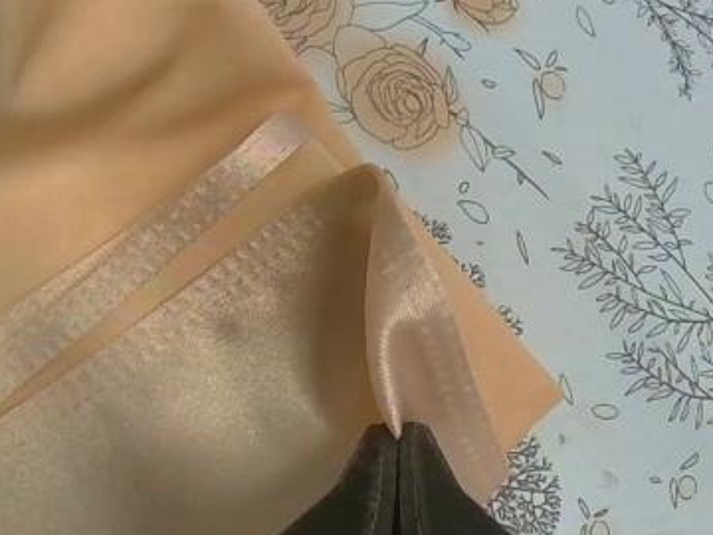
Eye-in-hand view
Prompt: Camera-wise, pixel 438,524 or pixel 173,492, which is closer?
Response: Pixel 438,524.

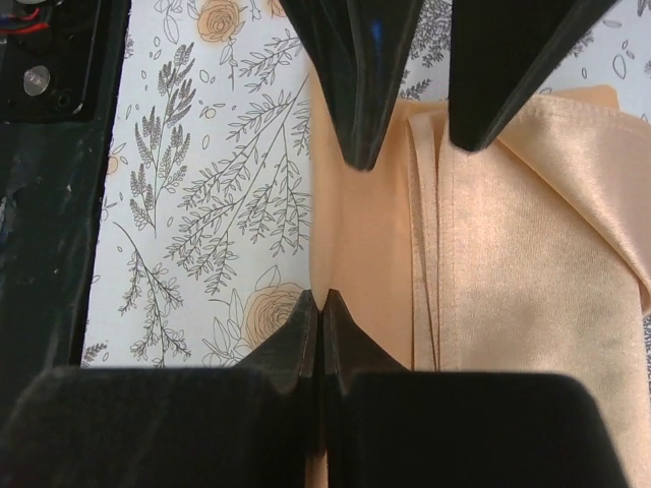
Prompt: Camera-wise, pixel 346,81 or pixel 421,363, which is closer?
Response: Pixel 346,81.

